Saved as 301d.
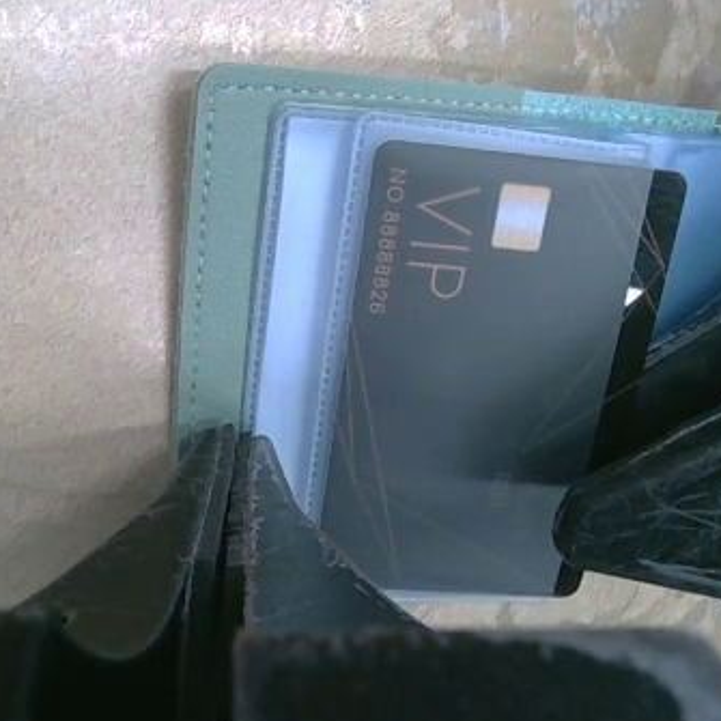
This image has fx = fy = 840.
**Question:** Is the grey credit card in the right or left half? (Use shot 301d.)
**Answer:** right

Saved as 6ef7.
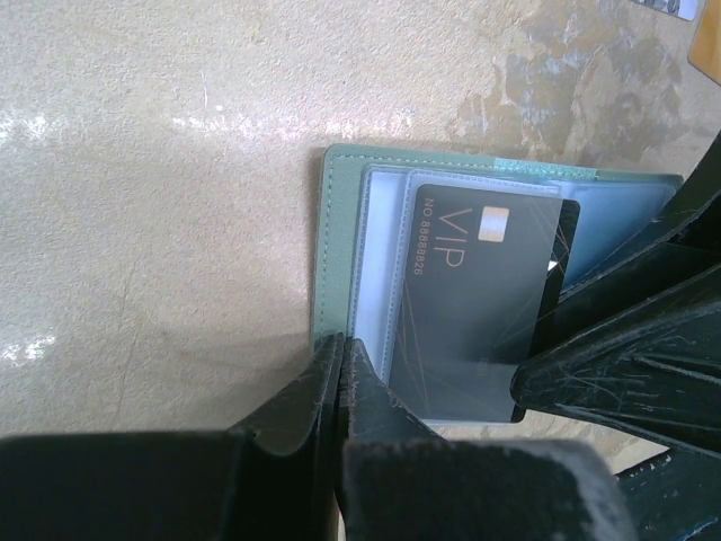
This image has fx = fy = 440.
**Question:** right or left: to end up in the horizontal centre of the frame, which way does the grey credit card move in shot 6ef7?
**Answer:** left

